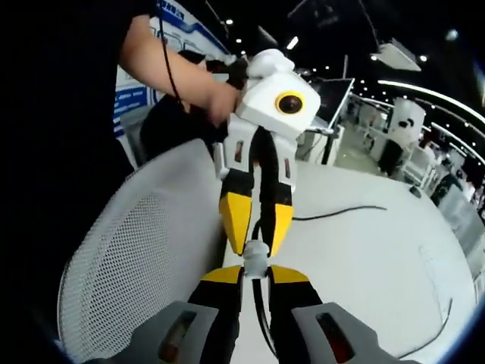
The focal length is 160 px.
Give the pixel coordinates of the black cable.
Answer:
(261,322)

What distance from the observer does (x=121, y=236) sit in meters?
0.140

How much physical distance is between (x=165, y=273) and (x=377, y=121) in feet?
17.661

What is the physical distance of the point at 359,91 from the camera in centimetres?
352.2

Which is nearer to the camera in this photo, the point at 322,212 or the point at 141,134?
the point at 322,212

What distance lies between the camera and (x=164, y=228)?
205 mm

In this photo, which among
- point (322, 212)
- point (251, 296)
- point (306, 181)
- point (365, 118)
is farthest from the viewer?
point (365, 118)

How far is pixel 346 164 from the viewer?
2549 mm

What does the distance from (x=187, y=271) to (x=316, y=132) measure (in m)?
0.592

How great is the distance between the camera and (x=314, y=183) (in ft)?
1.617

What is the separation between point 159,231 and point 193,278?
0.091 metres

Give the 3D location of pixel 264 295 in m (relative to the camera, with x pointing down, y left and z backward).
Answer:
(0.167, -0.023, -0.207)

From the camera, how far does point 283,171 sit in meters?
0.161

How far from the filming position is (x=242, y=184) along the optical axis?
13.5 cm

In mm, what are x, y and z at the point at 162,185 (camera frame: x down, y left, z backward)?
(-4, 133, -219)

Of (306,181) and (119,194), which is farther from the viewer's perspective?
(306,181)

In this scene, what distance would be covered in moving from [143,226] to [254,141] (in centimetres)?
17.8

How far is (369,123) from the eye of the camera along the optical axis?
11.567 ft
